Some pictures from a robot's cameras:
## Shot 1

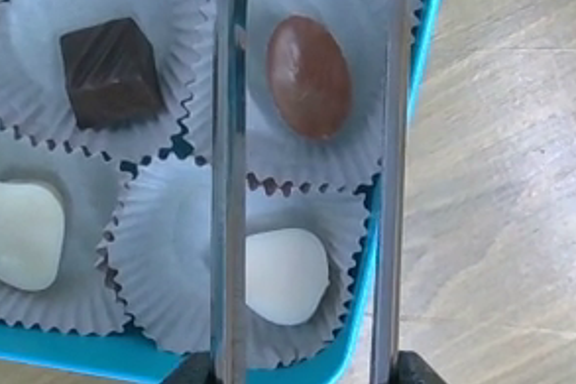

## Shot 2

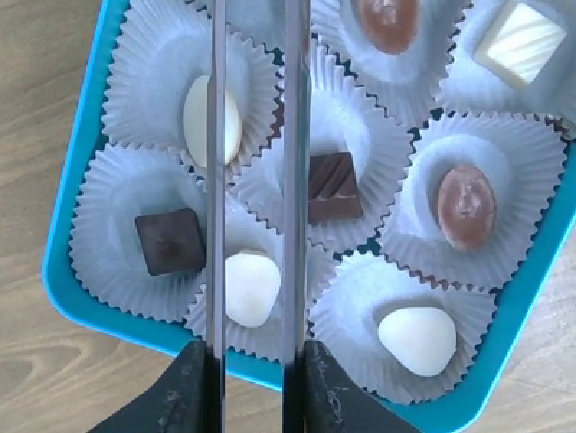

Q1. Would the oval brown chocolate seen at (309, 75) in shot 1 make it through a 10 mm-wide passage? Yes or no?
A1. no

